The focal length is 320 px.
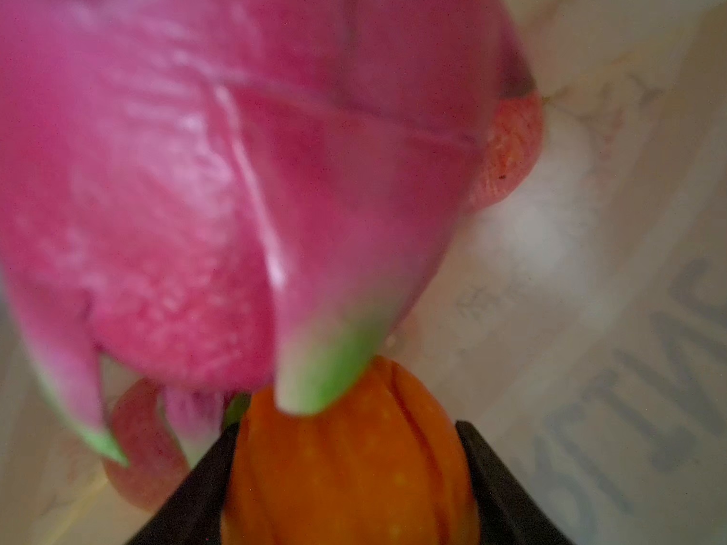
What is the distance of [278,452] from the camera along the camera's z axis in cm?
7.1

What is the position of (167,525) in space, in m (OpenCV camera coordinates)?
(-0.034, 0.041, 0.057)

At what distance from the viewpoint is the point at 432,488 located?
0.07 metres

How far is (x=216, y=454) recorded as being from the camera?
0.242ft

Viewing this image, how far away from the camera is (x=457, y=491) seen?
71mm

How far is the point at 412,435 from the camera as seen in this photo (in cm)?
7.6

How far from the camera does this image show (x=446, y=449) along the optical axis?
7.6cm

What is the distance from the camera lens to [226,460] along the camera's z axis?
7.3 cm

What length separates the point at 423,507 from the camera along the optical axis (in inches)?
2.62

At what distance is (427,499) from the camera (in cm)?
6.8
